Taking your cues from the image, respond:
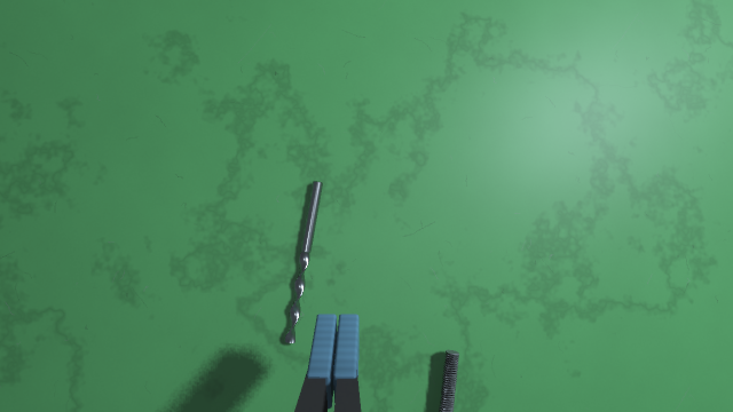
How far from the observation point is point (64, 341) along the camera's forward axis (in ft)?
0.514

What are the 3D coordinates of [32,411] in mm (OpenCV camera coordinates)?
(-133, 82, 154)

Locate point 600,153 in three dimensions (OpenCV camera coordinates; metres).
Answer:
(0.109, -0.024, 0.179)

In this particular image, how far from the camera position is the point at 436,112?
0.576 feet

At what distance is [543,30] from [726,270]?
5.55 inches

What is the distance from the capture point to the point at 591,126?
0.591 feet

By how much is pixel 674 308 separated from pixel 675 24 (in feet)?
0.447

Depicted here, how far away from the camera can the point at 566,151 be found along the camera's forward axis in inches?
7.01

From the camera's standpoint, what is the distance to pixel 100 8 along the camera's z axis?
0.169m

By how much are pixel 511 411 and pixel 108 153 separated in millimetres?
206

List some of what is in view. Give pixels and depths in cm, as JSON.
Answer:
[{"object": "bolt", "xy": [449, 381], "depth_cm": 15.8}]

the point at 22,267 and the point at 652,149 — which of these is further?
the point at 652,149

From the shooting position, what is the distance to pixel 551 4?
0.604ft

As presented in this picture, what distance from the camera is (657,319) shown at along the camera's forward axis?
0.174 m

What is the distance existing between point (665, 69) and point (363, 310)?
0.184 m

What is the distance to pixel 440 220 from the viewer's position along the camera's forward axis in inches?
6.75

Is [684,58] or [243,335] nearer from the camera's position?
[243,335]
